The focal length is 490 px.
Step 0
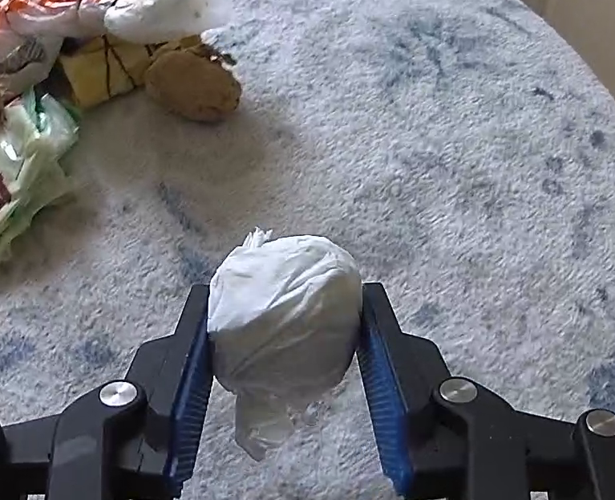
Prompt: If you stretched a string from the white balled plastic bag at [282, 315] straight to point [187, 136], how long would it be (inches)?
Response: Roughly 5.2 inches.

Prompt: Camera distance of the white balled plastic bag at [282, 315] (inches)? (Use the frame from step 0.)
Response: Roughly 4.2 inches.

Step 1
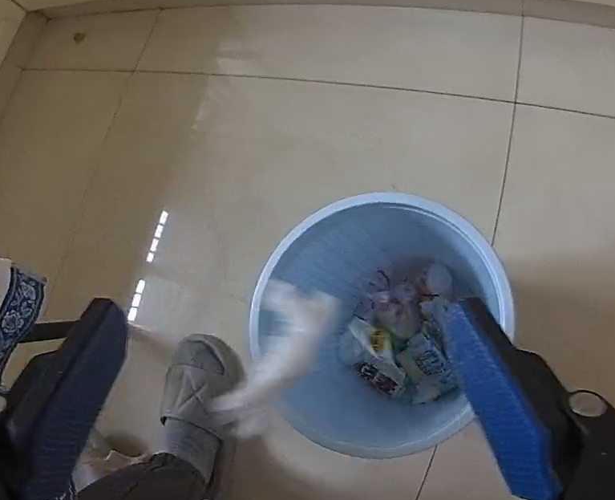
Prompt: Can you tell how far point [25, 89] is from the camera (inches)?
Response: Roughly 45.3 inches.

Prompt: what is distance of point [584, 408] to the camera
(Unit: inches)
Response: Roughly 3.2 inches.

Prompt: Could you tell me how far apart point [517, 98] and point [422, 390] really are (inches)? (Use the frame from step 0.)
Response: Roughly 6.8 inches.

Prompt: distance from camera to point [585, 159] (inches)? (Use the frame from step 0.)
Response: Roughly 7.4 inches.

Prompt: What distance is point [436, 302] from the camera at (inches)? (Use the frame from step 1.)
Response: Roughly 24.8 inches.

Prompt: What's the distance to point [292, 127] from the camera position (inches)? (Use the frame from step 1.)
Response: Roughly 32.7 inches.

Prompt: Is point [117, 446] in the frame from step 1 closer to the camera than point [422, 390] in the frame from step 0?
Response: No.

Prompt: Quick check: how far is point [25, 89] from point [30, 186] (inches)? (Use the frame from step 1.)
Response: Roughly 12.6 inches.

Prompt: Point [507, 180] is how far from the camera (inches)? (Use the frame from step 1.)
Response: Roughly 27.2 inches.

